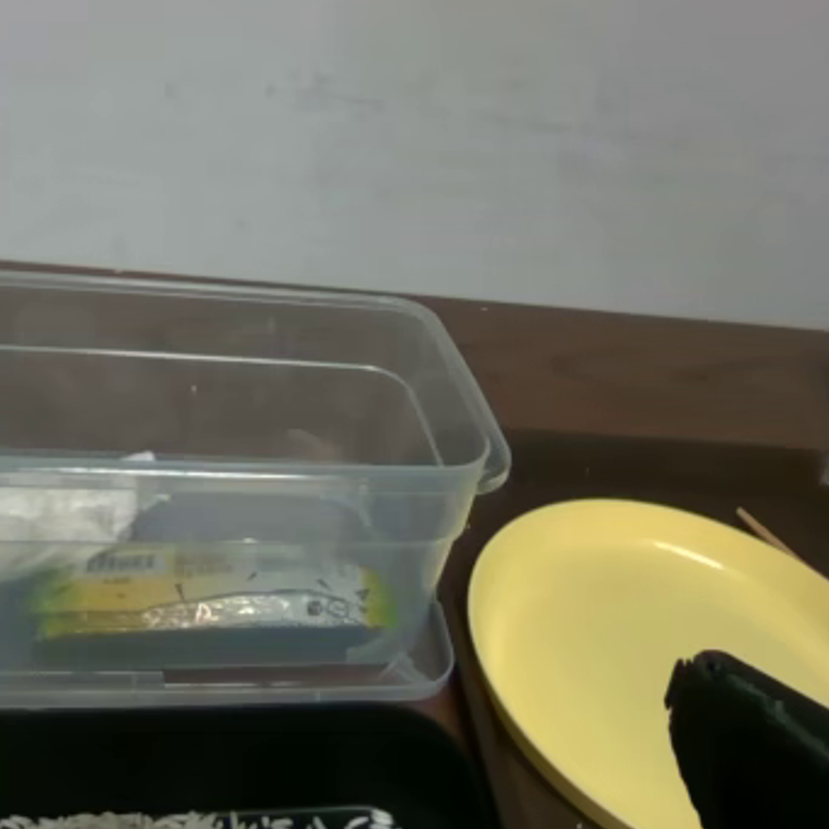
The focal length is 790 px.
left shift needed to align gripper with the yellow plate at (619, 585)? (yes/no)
no
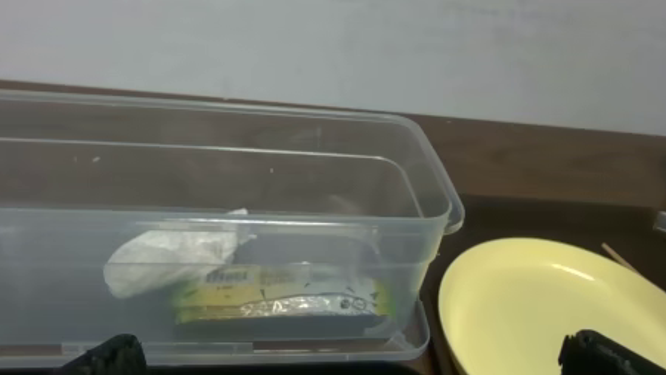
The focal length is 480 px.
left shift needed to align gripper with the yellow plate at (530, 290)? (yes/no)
no
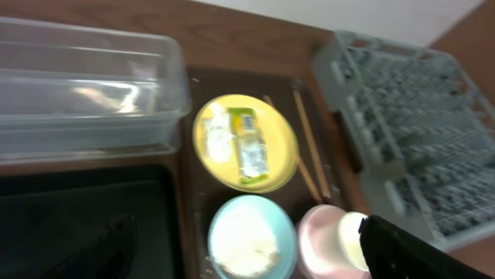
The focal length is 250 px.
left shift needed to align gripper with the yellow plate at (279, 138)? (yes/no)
no
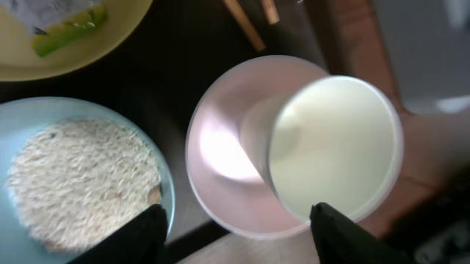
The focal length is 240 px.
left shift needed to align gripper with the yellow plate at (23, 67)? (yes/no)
yes
